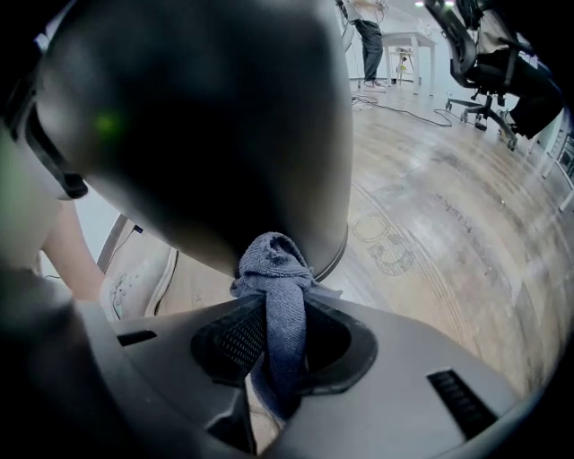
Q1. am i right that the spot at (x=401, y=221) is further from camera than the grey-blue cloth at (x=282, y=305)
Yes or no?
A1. Yes

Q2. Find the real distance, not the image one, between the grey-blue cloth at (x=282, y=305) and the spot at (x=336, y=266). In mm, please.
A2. 129mm

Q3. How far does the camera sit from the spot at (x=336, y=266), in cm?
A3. 18.3cm

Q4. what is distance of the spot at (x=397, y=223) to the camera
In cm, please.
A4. 18.5cm

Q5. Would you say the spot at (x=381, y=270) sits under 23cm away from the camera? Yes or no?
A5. Yes

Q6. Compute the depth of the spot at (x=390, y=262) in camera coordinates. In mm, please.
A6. 160mm

